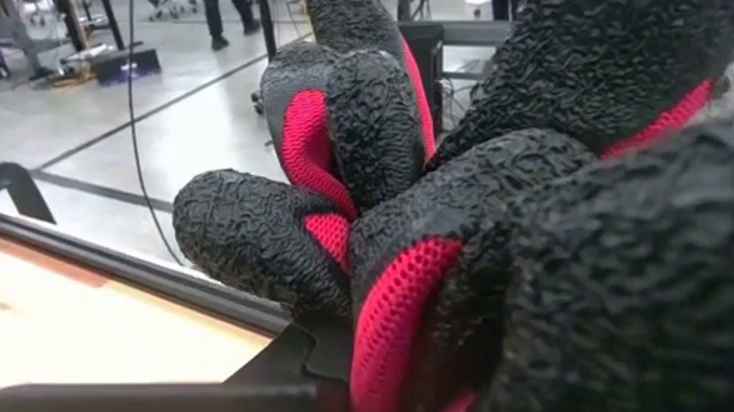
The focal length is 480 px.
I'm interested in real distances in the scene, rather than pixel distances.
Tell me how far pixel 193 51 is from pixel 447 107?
10.007 feet

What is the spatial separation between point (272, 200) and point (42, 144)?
3653 mm

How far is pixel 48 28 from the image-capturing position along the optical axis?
15.593 ft

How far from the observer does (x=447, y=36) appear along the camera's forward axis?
2.370m

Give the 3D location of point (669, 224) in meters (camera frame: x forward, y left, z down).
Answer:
(0.036, -0.022, 0.001)

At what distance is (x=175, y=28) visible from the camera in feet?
18.109

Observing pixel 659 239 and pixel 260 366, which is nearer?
pixel 659 239

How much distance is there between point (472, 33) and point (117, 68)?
10.489ft

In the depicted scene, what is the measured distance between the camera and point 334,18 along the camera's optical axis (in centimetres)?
10.8

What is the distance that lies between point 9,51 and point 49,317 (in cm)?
559.2

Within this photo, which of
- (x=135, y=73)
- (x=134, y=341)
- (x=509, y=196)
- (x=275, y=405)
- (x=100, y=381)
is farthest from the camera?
(x=135, y=73)

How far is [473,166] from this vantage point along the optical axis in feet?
0.210

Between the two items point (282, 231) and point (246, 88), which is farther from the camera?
point (246, 88)

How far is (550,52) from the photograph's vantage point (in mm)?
69

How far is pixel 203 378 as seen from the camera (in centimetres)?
33.6

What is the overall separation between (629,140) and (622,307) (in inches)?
1.49

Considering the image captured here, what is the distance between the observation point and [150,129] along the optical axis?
3.069 m

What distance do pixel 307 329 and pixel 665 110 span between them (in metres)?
0.059

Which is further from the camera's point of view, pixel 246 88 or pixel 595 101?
pixel 246 88

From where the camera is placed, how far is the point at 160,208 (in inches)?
87.41

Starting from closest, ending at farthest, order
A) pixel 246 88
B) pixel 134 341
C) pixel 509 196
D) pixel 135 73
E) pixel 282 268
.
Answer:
pixel 509 196, pixel 282 268, pixel 134 341, pixel 246 88, pixel 135 73

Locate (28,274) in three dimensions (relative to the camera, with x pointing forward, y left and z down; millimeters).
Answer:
(449, 334, 68)

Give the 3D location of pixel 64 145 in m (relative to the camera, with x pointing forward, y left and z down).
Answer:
(2.963, 1.962, -0.389)
